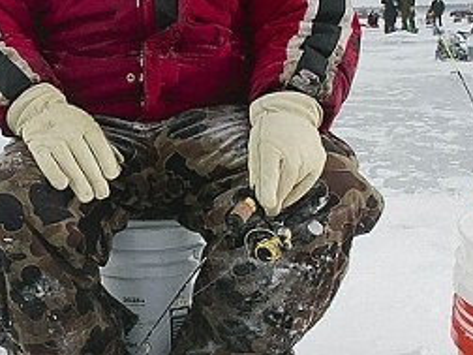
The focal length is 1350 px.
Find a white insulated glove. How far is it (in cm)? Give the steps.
Pixel: (284, 149)
Opposite edges: (276, 215), (289, 92)
Apparent span = √((289 − 276)² + (215 − 92)²) = 124 px
Real span ≈ 20.8 cm
Depth = focal length × real span / apparent span = 1350 × 20.8 / 124 = 226.5 cm
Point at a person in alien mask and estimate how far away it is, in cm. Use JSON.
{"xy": [152, 121], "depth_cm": 254.5}
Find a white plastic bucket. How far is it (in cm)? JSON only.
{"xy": [152, 292], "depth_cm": 256.5}
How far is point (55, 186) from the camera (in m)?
2.33
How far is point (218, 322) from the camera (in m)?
2.37
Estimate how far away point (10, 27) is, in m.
2.54
